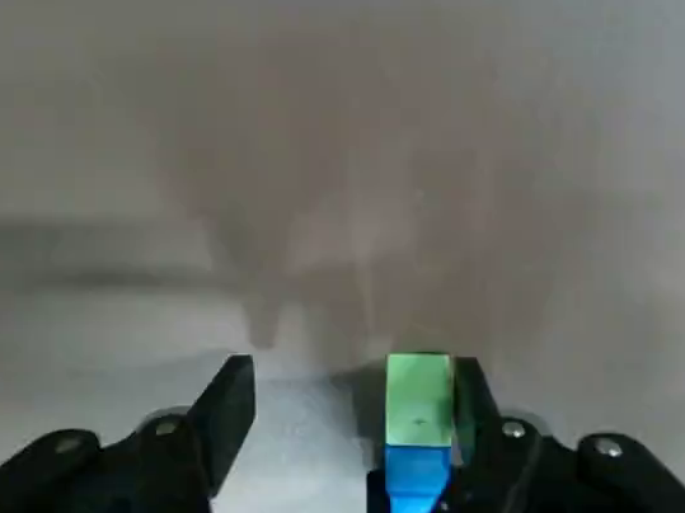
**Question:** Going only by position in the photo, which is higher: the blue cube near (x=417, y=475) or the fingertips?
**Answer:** the fingertips

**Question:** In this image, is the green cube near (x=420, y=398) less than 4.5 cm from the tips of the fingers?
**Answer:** yes

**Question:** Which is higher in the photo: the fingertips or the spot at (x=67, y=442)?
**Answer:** the fingertips

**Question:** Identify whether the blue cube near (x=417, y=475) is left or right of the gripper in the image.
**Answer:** right

